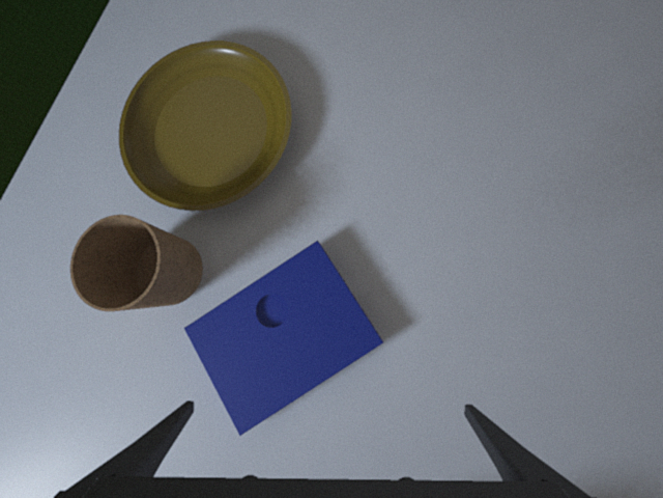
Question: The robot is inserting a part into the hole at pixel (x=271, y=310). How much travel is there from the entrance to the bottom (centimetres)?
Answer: 0.4

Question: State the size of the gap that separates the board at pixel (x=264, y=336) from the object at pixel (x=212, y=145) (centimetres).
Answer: 5.4

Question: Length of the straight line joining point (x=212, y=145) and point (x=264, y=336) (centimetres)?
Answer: 14.6

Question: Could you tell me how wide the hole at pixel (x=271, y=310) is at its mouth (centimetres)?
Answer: 2.2

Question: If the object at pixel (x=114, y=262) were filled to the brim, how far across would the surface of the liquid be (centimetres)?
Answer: 5.3

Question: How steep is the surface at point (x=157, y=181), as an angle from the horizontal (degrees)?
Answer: 29

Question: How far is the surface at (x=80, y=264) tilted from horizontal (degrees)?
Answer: 87

